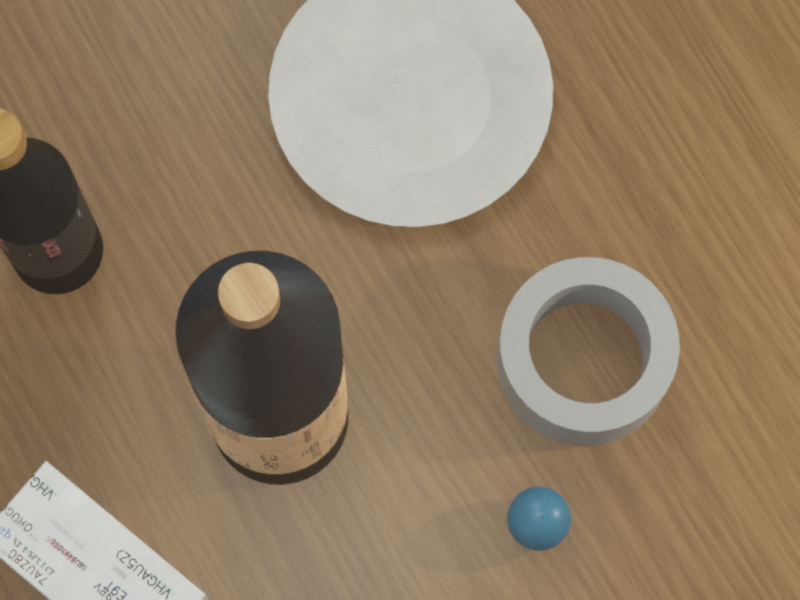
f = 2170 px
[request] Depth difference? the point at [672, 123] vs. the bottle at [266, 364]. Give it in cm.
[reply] 31
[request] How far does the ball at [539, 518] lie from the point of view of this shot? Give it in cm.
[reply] 133
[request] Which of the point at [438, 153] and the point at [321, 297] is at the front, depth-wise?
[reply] point at [321, 297]
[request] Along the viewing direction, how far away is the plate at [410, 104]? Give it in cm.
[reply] 143
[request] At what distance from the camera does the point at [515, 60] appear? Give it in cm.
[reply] 143
